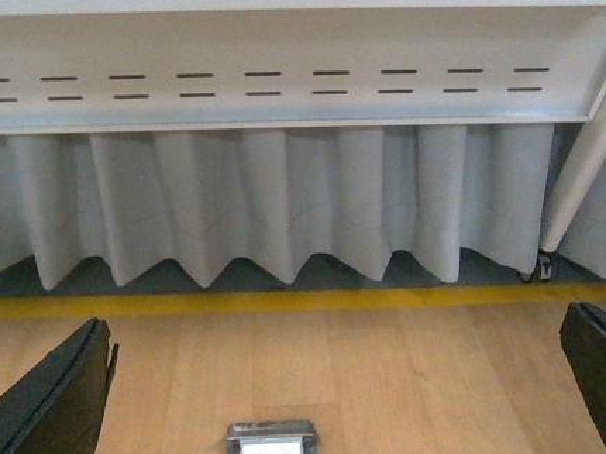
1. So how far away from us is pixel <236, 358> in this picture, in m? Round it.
~0.85 metres.
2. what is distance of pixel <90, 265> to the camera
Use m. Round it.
~1.01 metres.
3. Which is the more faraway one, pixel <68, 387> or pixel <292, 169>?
Pixel <292, 169>.
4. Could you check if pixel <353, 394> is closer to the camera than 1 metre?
Yes.
